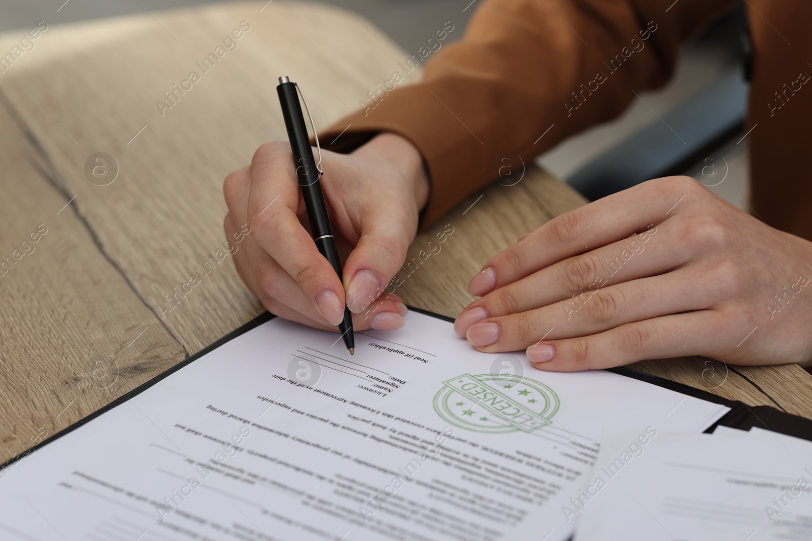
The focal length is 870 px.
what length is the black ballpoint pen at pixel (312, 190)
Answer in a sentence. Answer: I'd say 0.128 metres.
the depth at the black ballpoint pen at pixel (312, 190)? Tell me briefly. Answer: Somewhere near 0.386 metres.
